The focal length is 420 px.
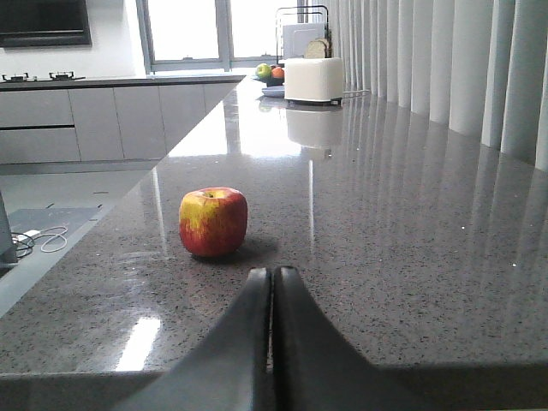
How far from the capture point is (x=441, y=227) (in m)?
0.497

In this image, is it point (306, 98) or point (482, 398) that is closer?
point (482, 398)

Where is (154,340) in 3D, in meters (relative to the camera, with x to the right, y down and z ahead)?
(-0.087, 0.110, 0.310)

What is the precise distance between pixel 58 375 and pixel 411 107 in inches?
52.54

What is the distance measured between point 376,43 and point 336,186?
1381mm

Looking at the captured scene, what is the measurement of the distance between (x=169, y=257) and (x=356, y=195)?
296mm

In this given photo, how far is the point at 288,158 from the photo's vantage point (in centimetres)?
85.4

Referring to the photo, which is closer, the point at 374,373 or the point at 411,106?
the point at 374,373

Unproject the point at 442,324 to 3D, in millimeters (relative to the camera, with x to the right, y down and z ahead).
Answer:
(127, 102, 323)

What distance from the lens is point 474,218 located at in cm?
51.9

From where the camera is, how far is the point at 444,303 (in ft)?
1.143

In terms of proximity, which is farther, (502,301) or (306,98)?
(306,98)

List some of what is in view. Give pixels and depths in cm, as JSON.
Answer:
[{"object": "white toaster", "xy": [314, 80], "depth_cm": 163.9}, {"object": "apple", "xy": [212, 222], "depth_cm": 41.9}, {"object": "speckled grey countertop", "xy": [411, 256], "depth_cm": 42.7}]

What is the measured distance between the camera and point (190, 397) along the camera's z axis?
0.063 meters

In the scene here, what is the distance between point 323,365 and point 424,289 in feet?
1.061

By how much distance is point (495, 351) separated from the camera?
0.294 meters

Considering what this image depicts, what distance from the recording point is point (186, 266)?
41.4cm

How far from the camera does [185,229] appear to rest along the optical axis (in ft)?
1.403
